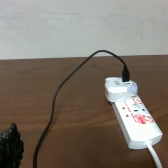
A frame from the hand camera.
The charger at (53,104) lies ahead of the gripper tips, along the gripper axis, by 23.9 centimeters.
Looking down the gripper's axis, the fingertips are behind the white socket at (134,115) by 18.8 centimeters.
